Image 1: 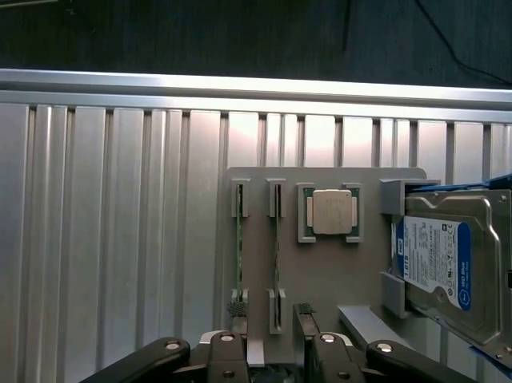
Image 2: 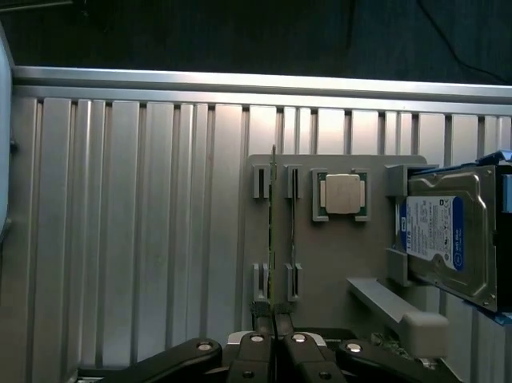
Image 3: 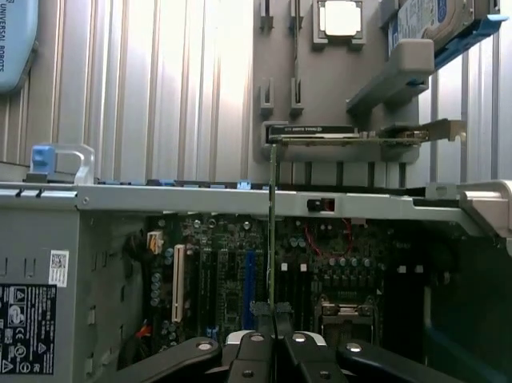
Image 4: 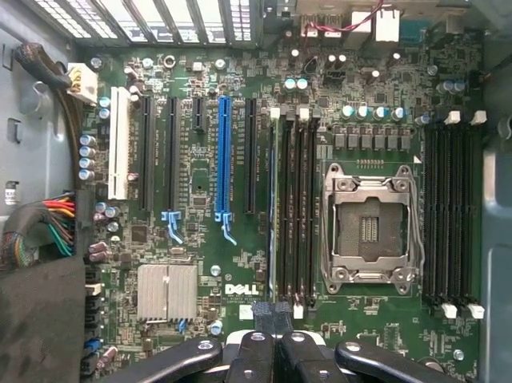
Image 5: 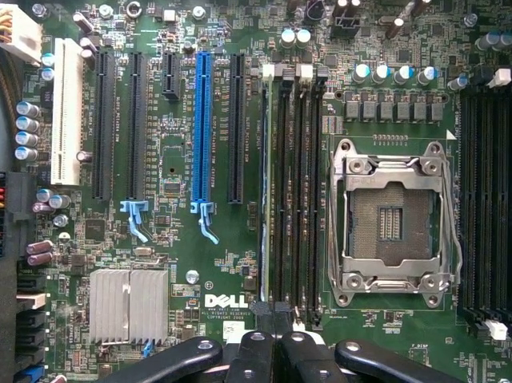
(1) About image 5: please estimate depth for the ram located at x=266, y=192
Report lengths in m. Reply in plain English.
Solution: Approximately 0.191 m.
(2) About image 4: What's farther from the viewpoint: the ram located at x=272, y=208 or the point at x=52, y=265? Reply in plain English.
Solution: The ram located at x=272, y=208, by depth.
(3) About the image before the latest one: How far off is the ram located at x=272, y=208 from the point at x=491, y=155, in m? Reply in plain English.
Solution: Looks like 0.180 m.
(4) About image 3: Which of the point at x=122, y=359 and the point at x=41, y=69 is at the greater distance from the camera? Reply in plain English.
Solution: The point at x=41, y=69 is deeper.
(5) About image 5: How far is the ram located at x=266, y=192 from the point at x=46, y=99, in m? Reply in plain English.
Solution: It comes to 0.147 m.
